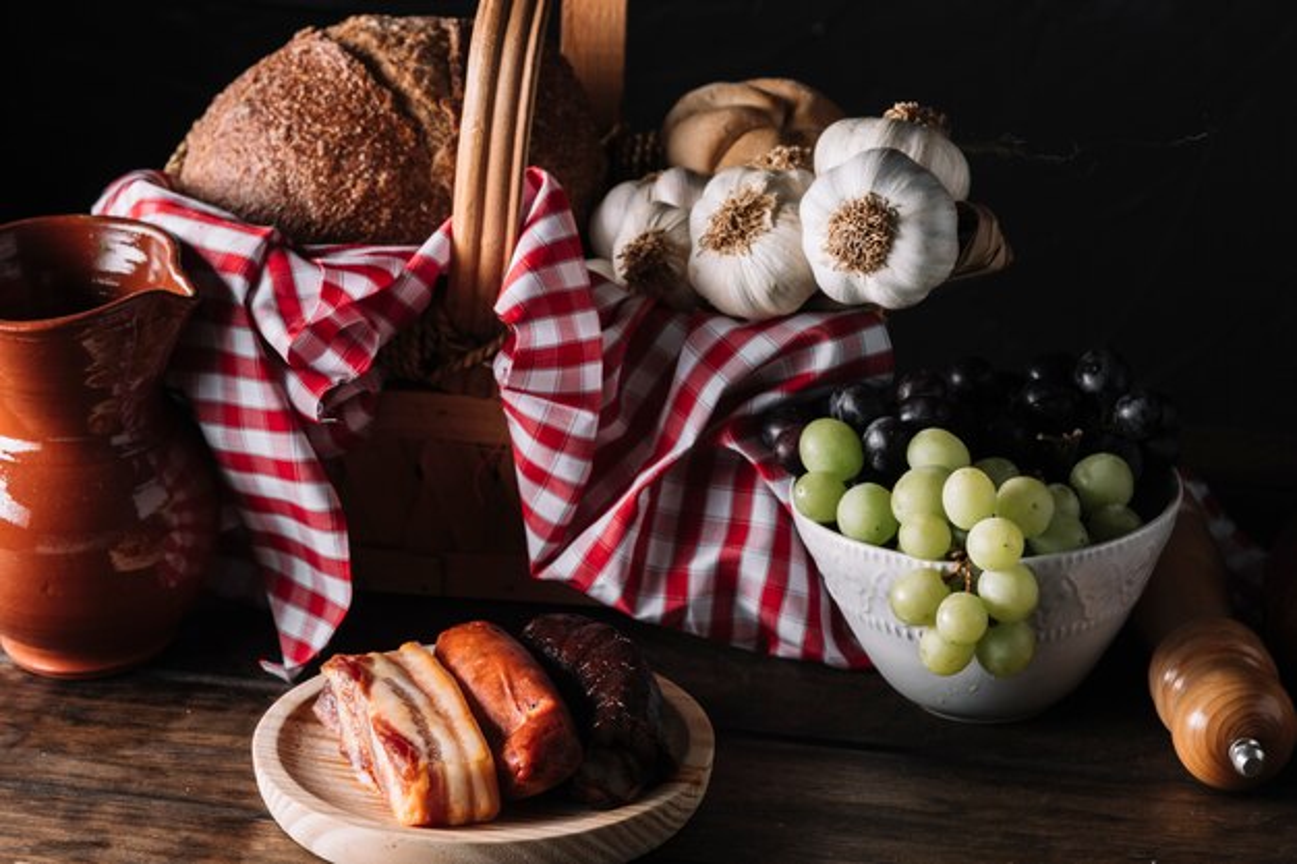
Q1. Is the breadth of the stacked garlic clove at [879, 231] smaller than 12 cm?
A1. yes

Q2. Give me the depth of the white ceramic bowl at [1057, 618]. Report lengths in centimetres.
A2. 104.5 cm

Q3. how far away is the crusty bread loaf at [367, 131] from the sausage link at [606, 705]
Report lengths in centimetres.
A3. 30.7 cm

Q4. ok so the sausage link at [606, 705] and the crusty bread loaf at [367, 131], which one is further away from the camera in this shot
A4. the crusty bread loaf

